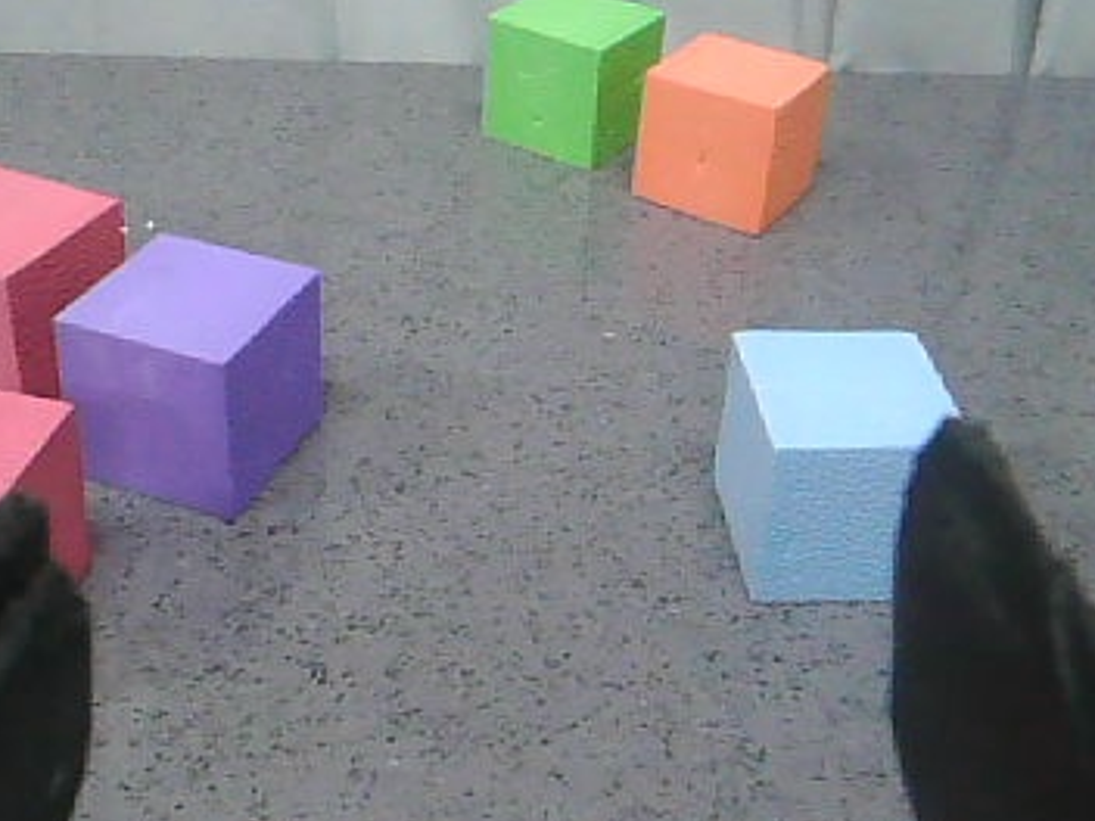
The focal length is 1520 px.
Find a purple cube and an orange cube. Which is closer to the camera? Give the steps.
Purple cube: at (194, 346), depth ~ 45.5 cm
Orange cube: at (732, 113), depth ~ 62.9 cm
Compare the depths: 45.5 < 62.9
Closer: purple cube
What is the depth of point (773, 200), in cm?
65.2
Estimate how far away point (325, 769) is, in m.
0.399
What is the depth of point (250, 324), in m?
0.467
